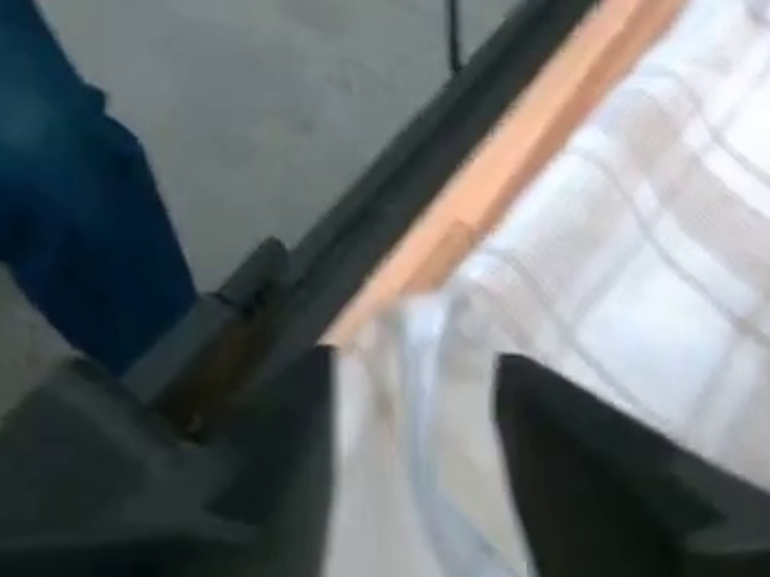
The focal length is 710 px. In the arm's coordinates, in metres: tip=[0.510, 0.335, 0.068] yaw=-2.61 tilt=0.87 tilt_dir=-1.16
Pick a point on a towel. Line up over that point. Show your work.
Towel: pixel (395, 453)
Going straight down, the gripper lands at: (363, 465)
Offset right in the image ≈ 0.007 m
Offset up in the image ≈ 0.003 m
Image right, in the arm's axes = (cos(yaw), sin(yaw)) = (cos(-2.61), sin(-2.61)) = (-0.862, -0.507)
Image up, in the arm's axes = (-sin(yaw), cos(yaw)) = (0.507, -0.862)
Move = offset right * image right + offset up * image up = 0.007 * (-0.862, -0.507) + 0.003 * (0.507, -0.862) = (-0.005, -0.006) m
Target = tip + move = (0.510, 0.335) + (-0.005, -0.006) = (0.505, 0.329) m
Length of the move = sqrt((-0.005)^2 + (-0.006)^2) = 0.008 m
Lined up before the move (within 0.02 m)? 0.008 < 0.02, so yes
